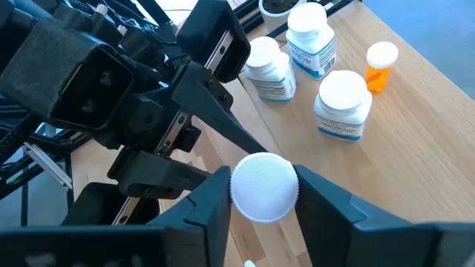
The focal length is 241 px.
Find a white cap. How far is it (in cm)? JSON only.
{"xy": [382, 53], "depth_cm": 23.0}
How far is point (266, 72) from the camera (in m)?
0.258
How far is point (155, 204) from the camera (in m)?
0.178
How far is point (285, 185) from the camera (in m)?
0.092
